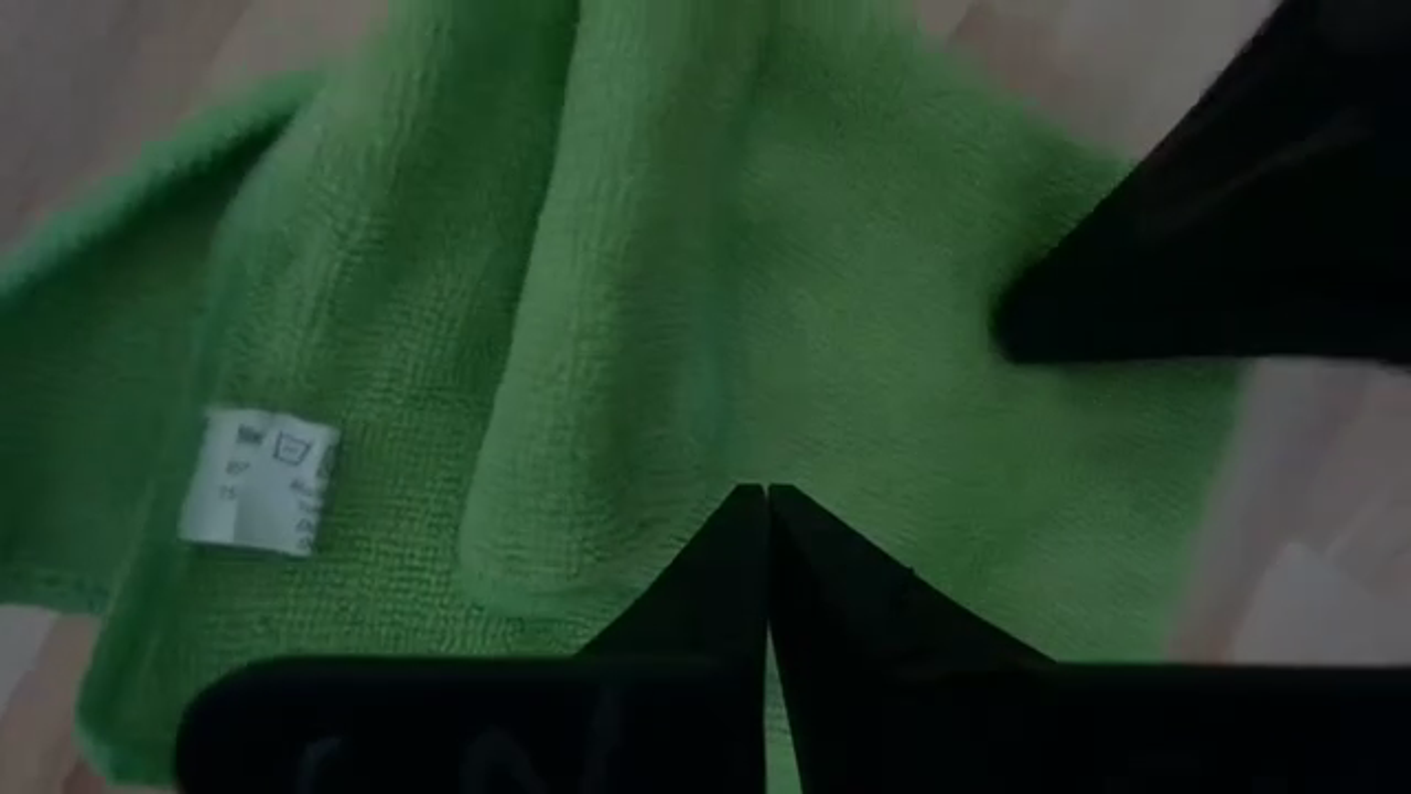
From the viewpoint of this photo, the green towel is 125 mm away.
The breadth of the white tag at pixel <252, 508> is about 21 mm.
